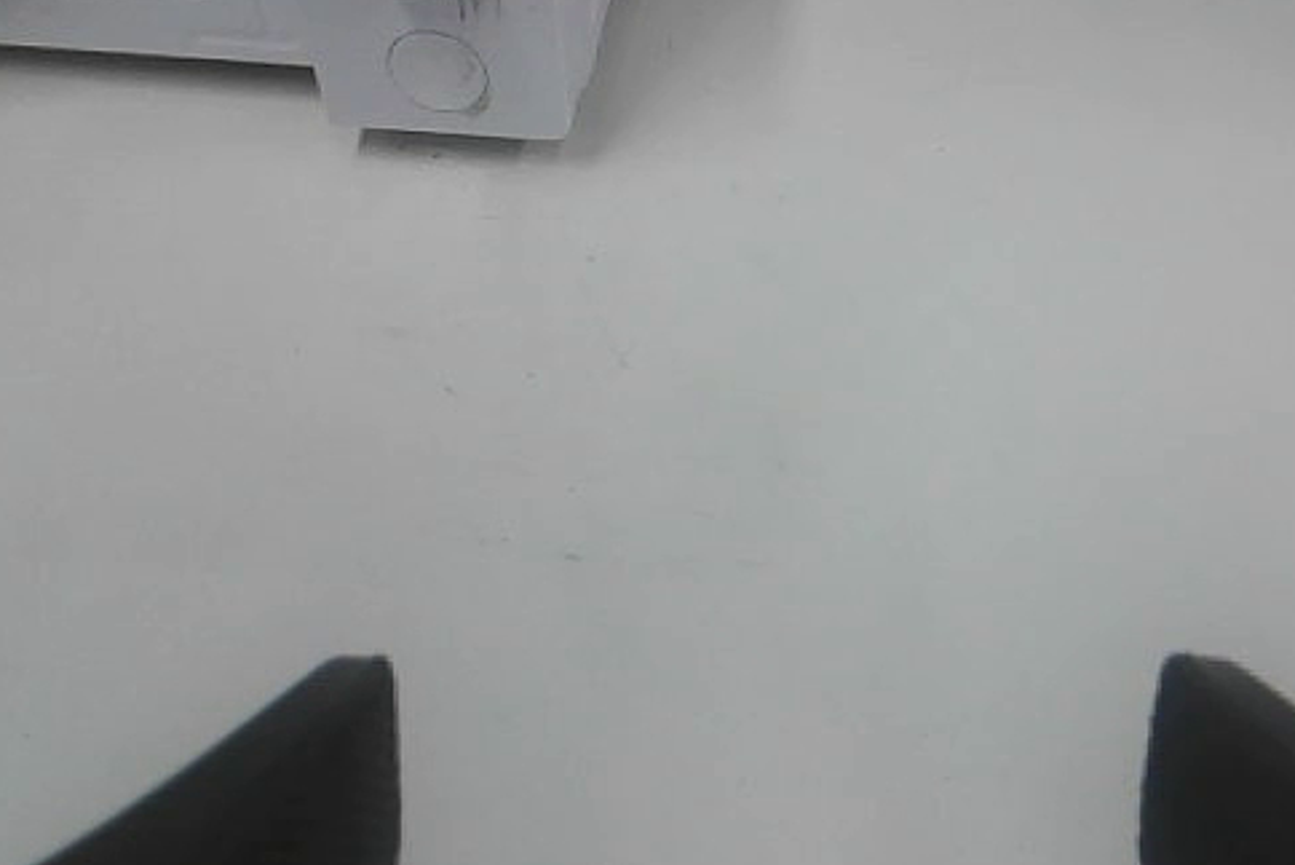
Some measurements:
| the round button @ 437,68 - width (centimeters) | 3.6 |
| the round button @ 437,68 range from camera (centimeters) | 49.4 |
